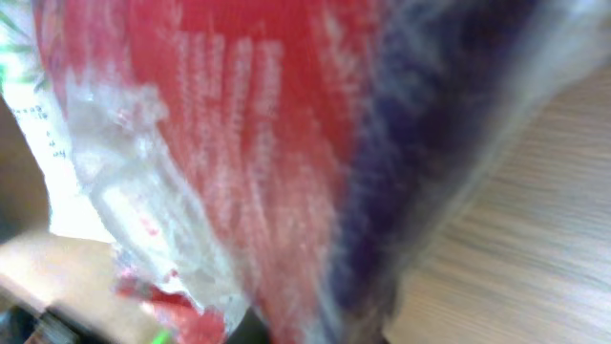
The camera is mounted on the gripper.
Question: For this image, determine the depth of point (496, 190). No need to be exact.
Answer: approximately 10 cm

Question: Please identify which of point (475, 266) and point (32, 230) is nearest the camera.
Answer: point (475, 266)

Question: Find the real distance, not the image one, between point (525, 49) and point (535, 166). No need to be exact.
Answer: approximately 3 cm

Question: how far point (475, 266) from point (583, 159)
No need to be exact.
Answer: approximately 5 cm

Question: Which is closer to the camera if you compare point (481, 271) and point (583, 159)?
Answer: point (583, 159)

Question: Along the viewing direction, how far away is point (535, 166)? No need to be exact.
Answer: approximately 9 cm

Question: How far away does point (525, 49) sit from the point where this was shot? No need to be exact.
Answer: approximately 8 cm

